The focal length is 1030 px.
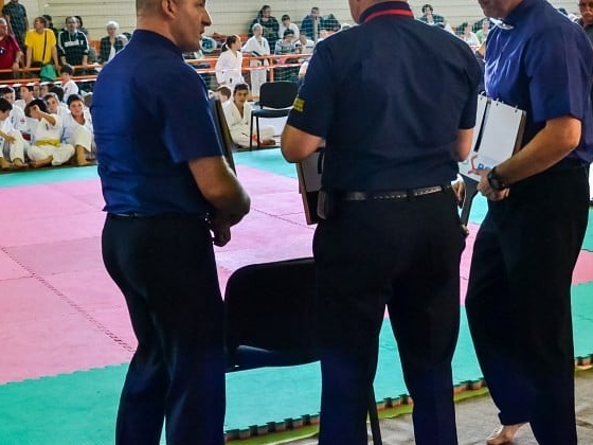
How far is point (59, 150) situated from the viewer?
1311cm

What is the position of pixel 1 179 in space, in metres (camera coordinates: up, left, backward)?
(0.50, 3.41, -12.16)

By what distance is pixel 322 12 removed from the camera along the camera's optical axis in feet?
73.7

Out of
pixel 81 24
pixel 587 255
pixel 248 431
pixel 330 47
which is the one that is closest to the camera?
pixel 330 47

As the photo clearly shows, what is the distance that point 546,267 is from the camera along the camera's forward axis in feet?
11.0

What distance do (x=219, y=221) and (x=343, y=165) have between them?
43 cm

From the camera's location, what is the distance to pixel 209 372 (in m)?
3.14

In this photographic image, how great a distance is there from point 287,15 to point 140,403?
18.7 meters

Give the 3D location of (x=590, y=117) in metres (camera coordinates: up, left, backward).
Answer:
(0.36, -0.99, -3.44)

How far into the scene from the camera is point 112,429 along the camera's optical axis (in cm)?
422

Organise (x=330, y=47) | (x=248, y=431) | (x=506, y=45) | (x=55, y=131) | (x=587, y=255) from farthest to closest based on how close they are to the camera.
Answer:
(x=55, y=131), (x=587, y=255), (x=248, y=431), (x=506, y=45), (x=330, y=47)

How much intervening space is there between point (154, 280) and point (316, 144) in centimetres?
63

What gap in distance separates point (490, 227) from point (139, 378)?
4.27 ft

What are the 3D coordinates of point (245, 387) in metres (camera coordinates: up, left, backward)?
(-0.75, 0.23, -4.71)

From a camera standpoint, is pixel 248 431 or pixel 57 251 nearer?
pixel 248 431

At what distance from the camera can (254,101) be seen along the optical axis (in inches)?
711

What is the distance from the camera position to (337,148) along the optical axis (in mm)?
2982

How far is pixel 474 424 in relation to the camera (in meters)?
4.11

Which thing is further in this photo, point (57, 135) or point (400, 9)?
point (57, 135)

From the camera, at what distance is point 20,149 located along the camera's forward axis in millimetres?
12901

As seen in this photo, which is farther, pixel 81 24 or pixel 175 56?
pixel 81 24

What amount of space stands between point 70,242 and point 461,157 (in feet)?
18.1

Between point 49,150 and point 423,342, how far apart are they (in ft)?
34.8
